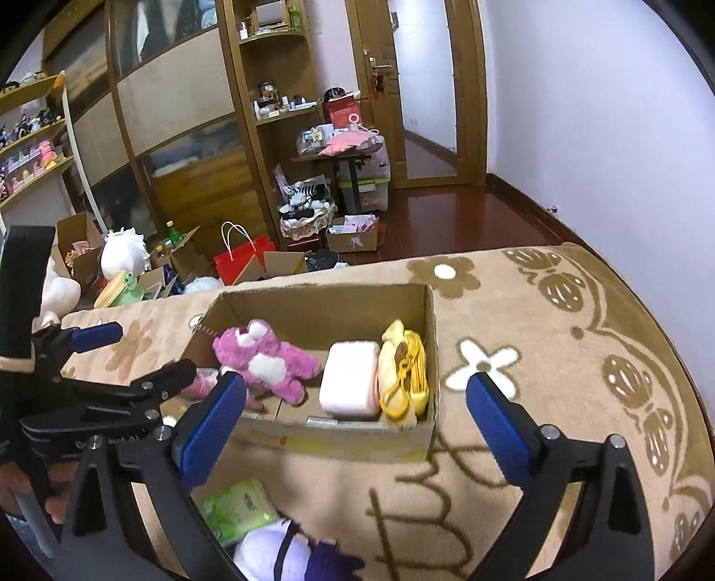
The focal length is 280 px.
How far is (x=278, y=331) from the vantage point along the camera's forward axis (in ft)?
1.110

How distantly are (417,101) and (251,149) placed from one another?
1189 millimetres

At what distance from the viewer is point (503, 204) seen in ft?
5.375

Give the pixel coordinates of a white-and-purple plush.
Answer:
(276,553)

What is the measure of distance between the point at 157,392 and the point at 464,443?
0.263 metres

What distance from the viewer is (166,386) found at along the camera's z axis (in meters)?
0.125

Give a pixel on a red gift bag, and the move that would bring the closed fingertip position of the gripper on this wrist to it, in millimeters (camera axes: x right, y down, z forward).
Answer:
[242, 260], offset (-392, -160, 758)

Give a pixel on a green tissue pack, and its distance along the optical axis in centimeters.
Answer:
[237,510], 18.4 centimeters

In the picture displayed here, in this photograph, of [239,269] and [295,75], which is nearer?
[239,269]

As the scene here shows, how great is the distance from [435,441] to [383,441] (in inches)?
3.63

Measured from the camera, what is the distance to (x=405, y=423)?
0.729 ft

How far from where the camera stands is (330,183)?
146.3cm

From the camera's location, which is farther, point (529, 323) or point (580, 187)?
point (580, 187)

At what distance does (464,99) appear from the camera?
57.00 inches

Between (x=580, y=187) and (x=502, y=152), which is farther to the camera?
(x=502, y=152)

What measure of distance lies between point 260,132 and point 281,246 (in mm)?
582

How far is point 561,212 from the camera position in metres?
1.185

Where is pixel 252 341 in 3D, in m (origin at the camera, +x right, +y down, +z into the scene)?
(-0.110, 0.047, 0.273)

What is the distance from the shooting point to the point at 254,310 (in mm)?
317

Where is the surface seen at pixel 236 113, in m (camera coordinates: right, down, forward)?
(-0.543, -0.826, 0.954)
